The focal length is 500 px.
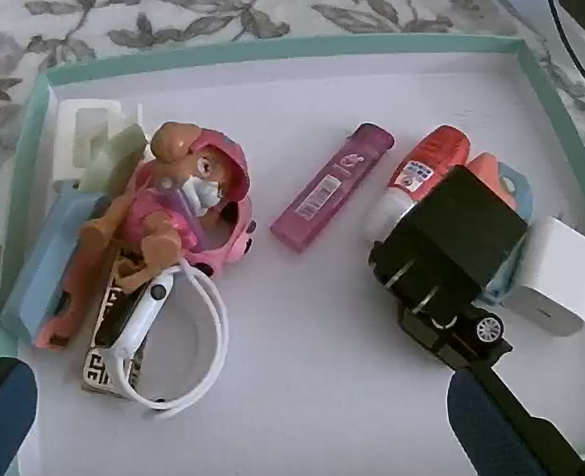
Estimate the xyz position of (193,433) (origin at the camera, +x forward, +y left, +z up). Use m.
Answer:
(0.187, 0.038, -0.079)

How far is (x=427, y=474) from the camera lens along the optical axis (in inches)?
7.25

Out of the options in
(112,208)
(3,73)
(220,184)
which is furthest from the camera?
(3,73)

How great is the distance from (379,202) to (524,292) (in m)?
0.077

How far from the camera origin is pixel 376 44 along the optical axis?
0.257 meters

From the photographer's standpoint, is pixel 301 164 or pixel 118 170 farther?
pixel 301 164

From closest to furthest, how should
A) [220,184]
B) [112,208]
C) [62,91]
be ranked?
[112,208] → [220,184] → [62,91]

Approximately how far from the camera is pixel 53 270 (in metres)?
0.170

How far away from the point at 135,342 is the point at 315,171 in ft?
0.409

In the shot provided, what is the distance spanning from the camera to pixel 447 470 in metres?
0.185

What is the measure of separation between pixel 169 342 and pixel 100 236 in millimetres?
63

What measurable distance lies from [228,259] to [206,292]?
2.0 cm

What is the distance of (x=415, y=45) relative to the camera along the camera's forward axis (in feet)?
0.854

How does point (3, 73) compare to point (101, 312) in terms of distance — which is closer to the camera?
point (101, 312)

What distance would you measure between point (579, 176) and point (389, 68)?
0.406 ft

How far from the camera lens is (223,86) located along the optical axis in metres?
0.261

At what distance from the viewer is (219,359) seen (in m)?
0.184

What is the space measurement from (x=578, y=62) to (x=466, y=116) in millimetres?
101

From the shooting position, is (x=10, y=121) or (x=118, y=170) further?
(x=10, y=121)

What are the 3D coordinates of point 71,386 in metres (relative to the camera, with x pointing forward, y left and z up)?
(0.189, 0.092, -0.064)

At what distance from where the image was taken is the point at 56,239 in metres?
0.171

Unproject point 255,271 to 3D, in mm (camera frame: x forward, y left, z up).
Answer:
(218, 16, -15)

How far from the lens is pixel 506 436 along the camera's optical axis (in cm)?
8.3
